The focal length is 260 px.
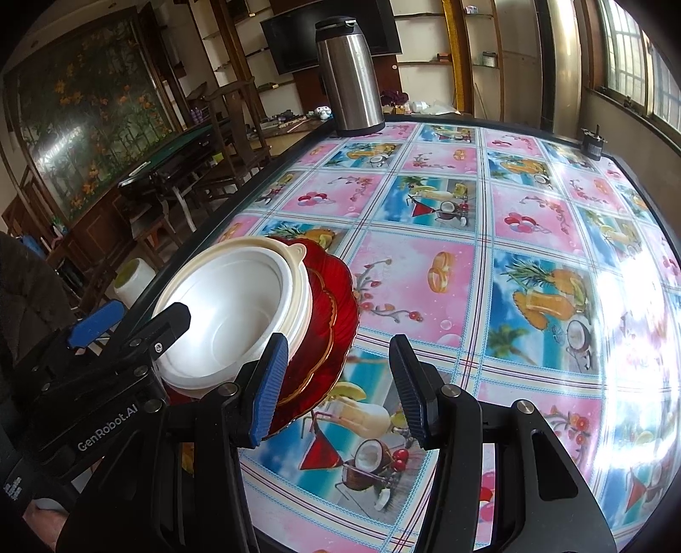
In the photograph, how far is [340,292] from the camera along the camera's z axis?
194mm

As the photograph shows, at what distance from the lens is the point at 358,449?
157 millimetres

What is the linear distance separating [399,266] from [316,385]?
15.5 cm

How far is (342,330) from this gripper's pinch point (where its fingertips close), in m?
0.043

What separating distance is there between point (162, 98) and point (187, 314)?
11.589 ft

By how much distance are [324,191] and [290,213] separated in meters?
0.068

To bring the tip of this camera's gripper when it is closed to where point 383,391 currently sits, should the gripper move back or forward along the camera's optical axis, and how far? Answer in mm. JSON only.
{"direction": "forward", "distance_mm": 53}

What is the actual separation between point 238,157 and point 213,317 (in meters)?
1.400

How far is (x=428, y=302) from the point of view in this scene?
0.225 meters

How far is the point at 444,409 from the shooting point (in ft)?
0.232

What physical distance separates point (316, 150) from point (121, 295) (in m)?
1.346

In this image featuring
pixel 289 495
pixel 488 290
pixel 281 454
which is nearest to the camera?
pixel 289 495

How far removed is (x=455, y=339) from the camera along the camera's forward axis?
19.5 centimetres

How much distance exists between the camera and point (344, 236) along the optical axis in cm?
30.9

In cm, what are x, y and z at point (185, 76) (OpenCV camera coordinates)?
(-195.6, -260.2, 218.3)

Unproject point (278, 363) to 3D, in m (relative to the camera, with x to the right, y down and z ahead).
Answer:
(-0.024, 0.035, 0.102)

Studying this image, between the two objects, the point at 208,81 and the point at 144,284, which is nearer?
the point at 144,284

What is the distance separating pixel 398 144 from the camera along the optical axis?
18.54 inches

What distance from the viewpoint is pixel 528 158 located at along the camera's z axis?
36.1 cm

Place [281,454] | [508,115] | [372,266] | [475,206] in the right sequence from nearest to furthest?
[281,454] < [372,266] < [475,206] < [508,115]

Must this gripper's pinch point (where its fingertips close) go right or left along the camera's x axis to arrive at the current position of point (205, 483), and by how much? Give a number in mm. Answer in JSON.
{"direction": "left", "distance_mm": 31}

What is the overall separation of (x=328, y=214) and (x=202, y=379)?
266 millimetres

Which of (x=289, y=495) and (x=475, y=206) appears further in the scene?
(x=475, y=206)

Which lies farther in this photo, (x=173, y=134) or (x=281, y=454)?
(x=173, y=134)

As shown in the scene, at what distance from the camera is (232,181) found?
1.314 meters

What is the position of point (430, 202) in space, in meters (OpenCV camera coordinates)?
(0.122, -0.099, 0.318)

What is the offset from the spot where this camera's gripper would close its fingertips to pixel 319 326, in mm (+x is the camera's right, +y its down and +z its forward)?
(-14, -4, 46)
